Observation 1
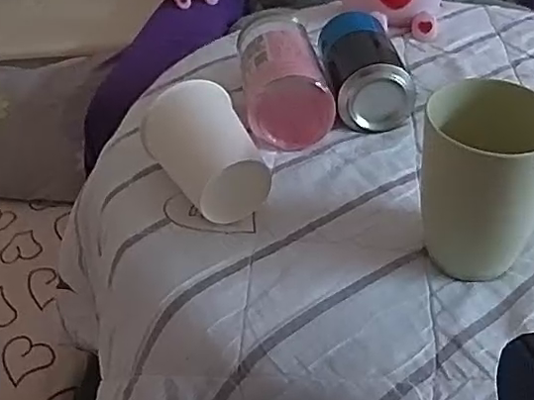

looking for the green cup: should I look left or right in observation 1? right
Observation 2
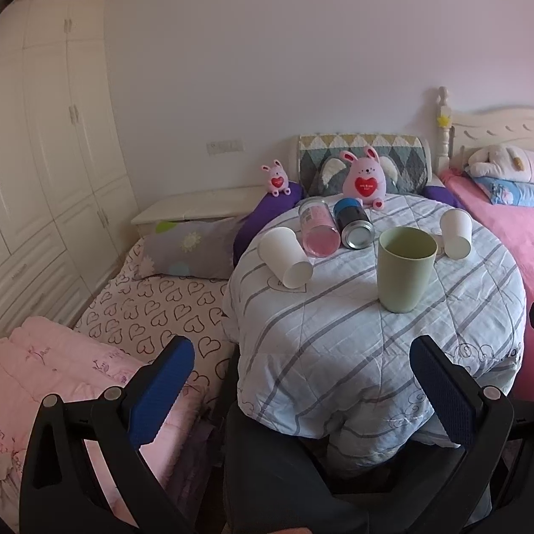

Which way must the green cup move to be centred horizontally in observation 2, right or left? left
